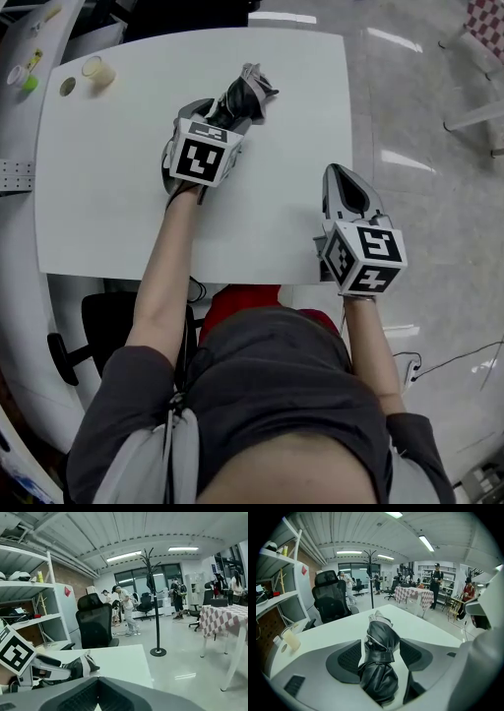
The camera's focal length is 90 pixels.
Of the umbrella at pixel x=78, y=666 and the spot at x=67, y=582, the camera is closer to the umbrella at pixel x=78, y=666.
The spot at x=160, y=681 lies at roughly 1.0 meters from the camera.
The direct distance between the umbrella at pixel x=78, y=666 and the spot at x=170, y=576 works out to 5.7 meters.
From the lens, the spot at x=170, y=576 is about 4.9 meters away.
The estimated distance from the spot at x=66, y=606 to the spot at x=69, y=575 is 2.0 meters.
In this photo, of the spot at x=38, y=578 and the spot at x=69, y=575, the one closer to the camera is the spot at x=38, y=578.
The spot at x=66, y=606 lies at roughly 1.4 meters from the camera.
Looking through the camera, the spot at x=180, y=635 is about 2.2 meters away.
